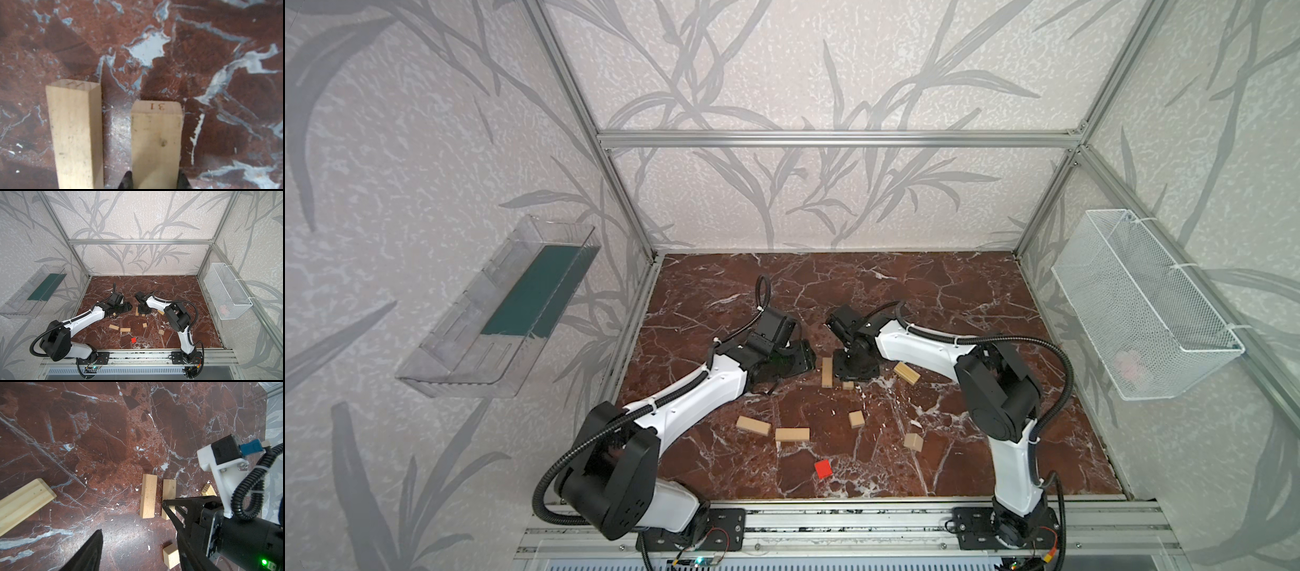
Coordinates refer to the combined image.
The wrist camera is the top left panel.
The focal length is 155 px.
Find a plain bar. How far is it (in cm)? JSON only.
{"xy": [75, 143], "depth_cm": 8.9}
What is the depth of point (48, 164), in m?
0.118
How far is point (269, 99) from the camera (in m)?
0.079
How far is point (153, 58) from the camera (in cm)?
8.3
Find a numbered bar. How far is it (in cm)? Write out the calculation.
Location: (156, 139)
Opposite edges: (132, 163), (179, 163)
Size in the image = 179 - 132 = 47 px
True size ≈ 2.4 cm
Depth = focal length × true size / size in the image = 155 × 2.4 / 47 = 7.9 cm
